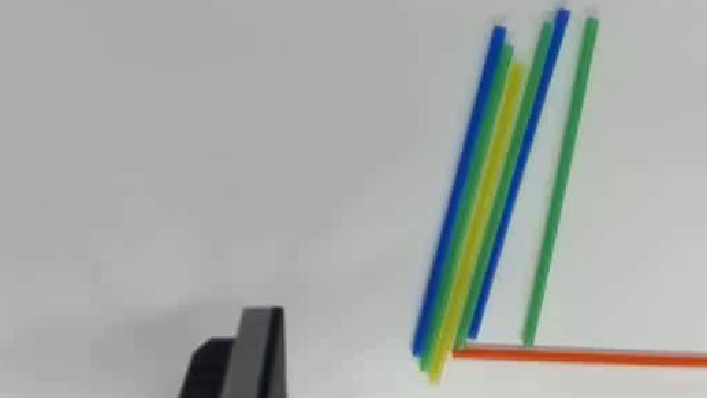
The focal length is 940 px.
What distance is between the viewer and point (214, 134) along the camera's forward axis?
0.607 meters

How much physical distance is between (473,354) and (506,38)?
24.3 cm

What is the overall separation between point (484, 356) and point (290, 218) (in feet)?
0.640

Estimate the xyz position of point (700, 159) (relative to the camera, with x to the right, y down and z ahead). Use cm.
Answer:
(25.5, -2.9, 69.1)

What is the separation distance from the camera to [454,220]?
669 mm

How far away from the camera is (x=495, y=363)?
0.721 metres

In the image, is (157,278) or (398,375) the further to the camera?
(398,375)

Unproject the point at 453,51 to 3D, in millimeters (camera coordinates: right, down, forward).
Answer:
(66, -97, 620)

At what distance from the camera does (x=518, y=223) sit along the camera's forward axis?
0.679 metres

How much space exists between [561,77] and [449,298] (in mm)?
179

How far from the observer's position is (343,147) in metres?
0.629

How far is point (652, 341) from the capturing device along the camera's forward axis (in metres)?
0.745

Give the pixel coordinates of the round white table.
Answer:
[63,77]

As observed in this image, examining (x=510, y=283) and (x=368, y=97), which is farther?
(x=510, y=283)

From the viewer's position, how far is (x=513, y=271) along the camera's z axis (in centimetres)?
69.4

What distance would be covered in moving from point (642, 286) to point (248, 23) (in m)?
0.365

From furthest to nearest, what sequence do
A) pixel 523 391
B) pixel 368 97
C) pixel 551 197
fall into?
pixel 523 391 → pixel 551 197 → pixel 368 97

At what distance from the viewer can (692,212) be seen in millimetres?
707
